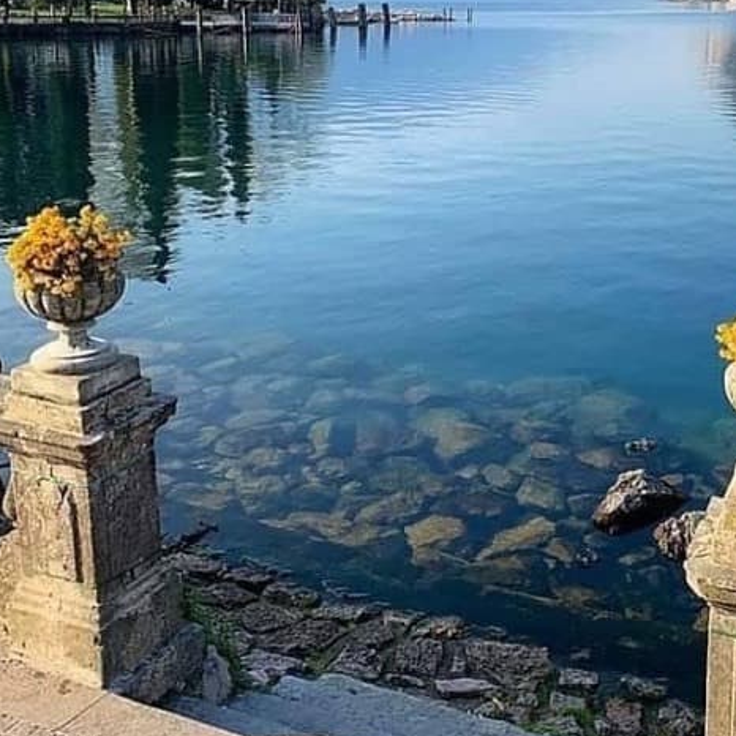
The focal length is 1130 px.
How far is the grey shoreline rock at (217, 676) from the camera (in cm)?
516.4
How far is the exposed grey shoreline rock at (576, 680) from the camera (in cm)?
678.9
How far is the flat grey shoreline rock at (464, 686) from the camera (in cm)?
653.9
